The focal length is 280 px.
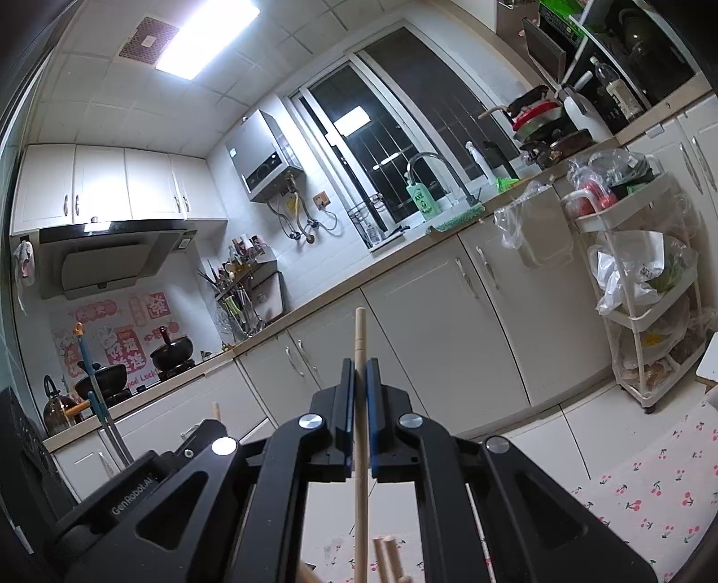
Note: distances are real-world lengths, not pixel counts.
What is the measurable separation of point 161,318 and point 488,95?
242.4cm

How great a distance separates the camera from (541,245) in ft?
2.019

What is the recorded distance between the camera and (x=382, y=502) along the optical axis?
2.784ft

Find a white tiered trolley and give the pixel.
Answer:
(646, 287)

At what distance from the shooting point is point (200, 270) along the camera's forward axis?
1.764m

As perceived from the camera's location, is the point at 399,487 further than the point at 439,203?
No

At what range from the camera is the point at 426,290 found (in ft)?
2.865

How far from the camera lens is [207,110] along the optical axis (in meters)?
1.331

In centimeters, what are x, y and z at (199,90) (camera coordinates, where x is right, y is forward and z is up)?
(-101.2, 112.1, 132.2)

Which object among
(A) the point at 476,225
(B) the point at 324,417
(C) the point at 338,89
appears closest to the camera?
(B) the point at 324,417

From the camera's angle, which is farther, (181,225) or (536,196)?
(181,225)

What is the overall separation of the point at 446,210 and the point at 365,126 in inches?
29.71

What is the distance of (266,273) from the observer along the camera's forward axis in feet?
5.498

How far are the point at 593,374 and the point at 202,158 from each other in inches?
108.37

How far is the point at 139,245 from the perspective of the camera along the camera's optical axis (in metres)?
1.127

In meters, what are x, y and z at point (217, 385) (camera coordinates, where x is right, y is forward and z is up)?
(-0.650, 1.088, -0.383)

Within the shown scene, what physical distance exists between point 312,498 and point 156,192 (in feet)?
6.379

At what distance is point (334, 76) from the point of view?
147.1 cm

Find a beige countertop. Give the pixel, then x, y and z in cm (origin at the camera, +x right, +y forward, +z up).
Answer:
[341, 292], at (-7.0, 98.4, 3.2)

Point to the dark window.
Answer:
(404, 130)
